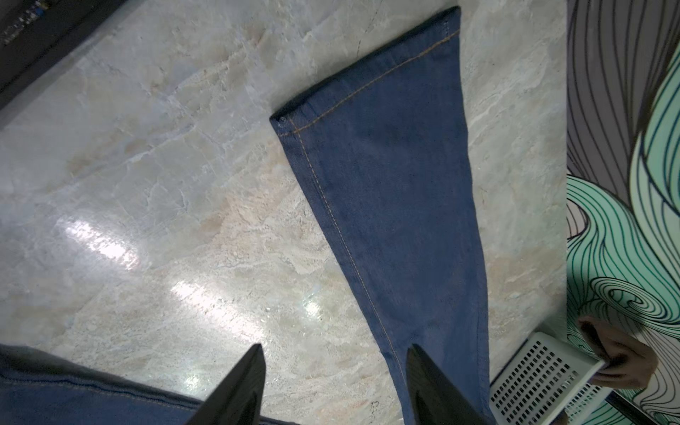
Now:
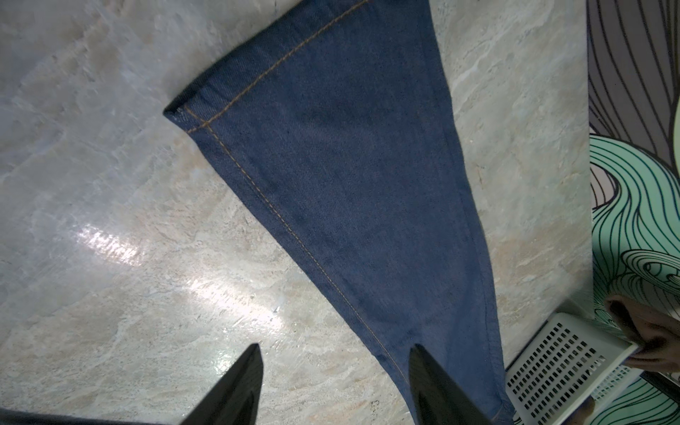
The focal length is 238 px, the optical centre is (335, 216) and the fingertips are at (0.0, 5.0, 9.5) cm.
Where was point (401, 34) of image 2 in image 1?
[438, 82]
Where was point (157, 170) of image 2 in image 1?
[250, 162]
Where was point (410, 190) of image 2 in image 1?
[429, 202]
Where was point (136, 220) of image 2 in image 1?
[224, 201]
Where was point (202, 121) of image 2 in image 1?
[295, 128]
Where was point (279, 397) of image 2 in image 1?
[296, 385]
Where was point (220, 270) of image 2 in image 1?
[276, 253]
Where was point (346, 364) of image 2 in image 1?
[357, 359]
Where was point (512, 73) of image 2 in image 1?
[512, 120]
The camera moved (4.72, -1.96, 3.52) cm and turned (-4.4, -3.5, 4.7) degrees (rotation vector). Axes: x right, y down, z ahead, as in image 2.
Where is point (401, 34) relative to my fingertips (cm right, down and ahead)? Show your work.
Same point in image 1: (438, 82)
Lens distortion: small
Corrected for the turn = (438, 82) rotated by (4.4, 3.5, -4.7) degrees = (448, 43)
Parallax in x = 448 - 401 = 47 px
Pixels from centre = 448 - 335 = 113 px
Depth = (focal length * move right - pixels from centre * move ahead) / parallax = (238 * 4.72 - 113 * 3.52) / 47 = (1123.36 - 397.76) / 47 = 725.6 / 47 = 15.4 cm
Right of the camera: about 4.3 cm
Down from the camera: about -11.0 cm
Offset = (right, down, depth) - fingertips = (4.3, -11.0, 15.4) - (0.0, 5.0, 9.5) = (4.3, -16.0, 5.9) cm
Would closing now pinch that exact spot? no
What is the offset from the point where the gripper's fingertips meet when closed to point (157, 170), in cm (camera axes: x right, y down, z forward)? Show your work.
Same point in image 1: (250, 162)
Lens distortion: small
Corrected for the turn = (250, 162) rotated by (4.4, 3.5, -4.7) degrees = (260, 150)
Parallax in x = 260 - 157 = 103 px
Pixels from centre = 260 - 335 = -75 px
Depth = (focal length * move right - pixels from centre * move ahead) / parallax = (238 * 4.72 - (-75) * 3.52) / 103 = (1123.36 - (-264)) / 103 = 1387.36 / 103 = 13.5 cm
Right of the camera: about -10.1 cm
Down from the camera: about -2.4 cm
Offset = (right, down, depth) - fingertips = (-10.1, -2.4, 13.5) - (0.0, 5.0, 9.5) = (-10.1, -7.4, 4.0) cm
Would closing now pinch that exact spot? no
